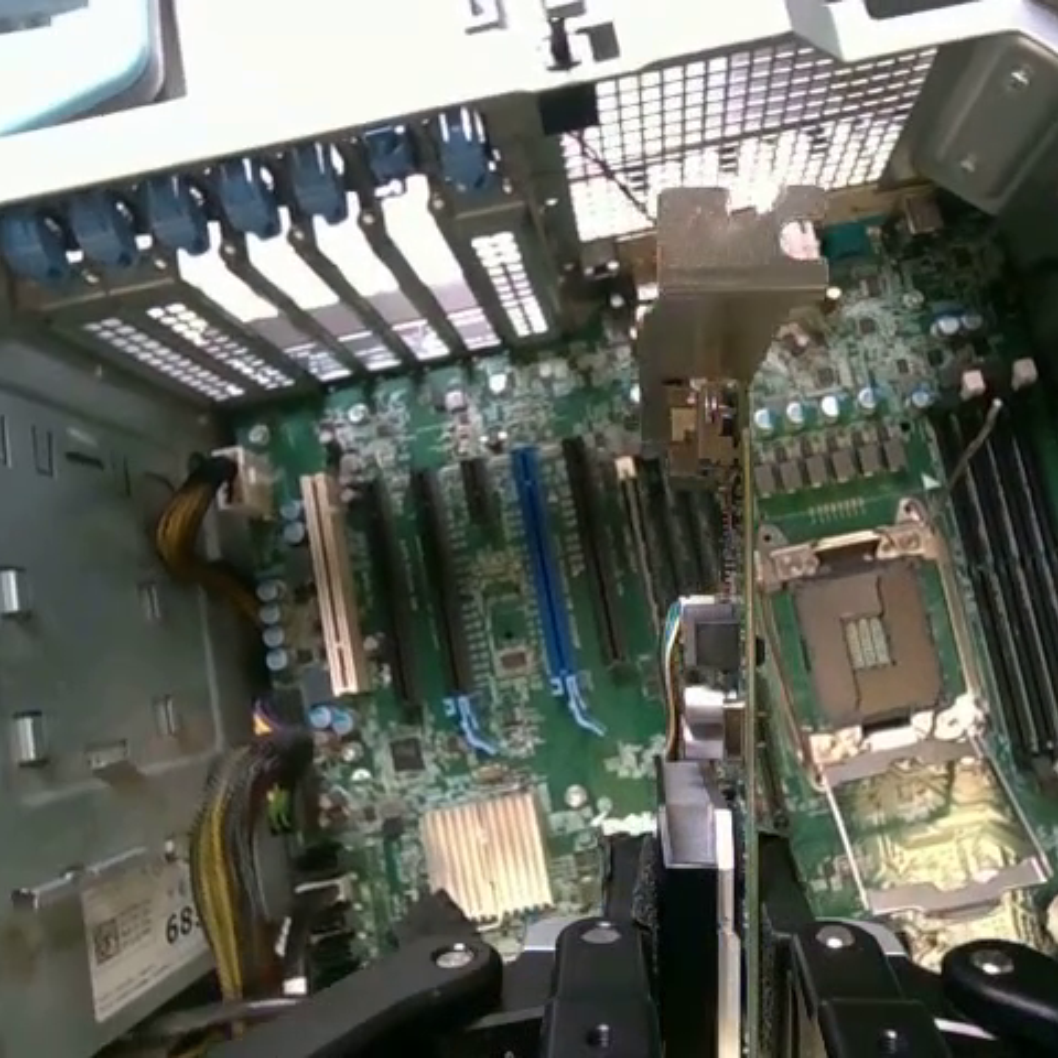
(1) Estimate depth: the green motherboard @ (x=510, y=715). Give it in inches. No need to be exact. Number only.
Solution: 13
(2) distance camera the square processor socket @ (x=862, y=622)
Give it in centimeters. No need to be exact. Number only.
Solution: 33
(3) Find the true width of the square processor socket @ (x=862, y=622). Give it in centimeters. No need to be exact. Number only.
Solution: 5
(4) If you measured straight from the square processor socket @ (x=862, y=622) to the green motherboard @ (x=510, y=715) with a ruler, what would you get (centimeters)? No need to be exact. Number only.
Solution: 14
